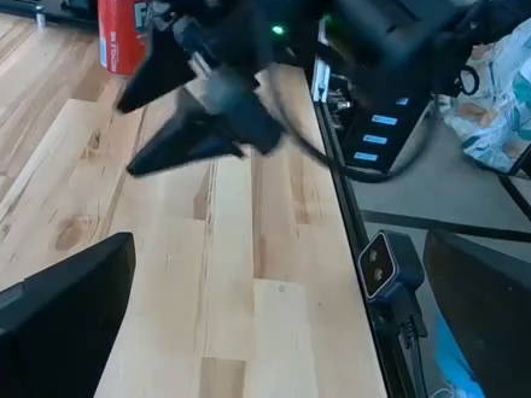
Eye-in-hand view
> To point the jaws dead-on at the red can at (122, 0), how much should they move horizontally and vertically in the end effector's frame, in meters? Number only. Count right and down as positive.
[-0.16, -0.10]
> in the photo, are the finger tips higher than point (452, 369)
yes
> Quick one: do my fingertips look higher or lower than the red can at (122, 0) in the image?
lower
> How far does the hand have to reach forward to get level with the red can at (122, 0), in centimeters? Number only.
41
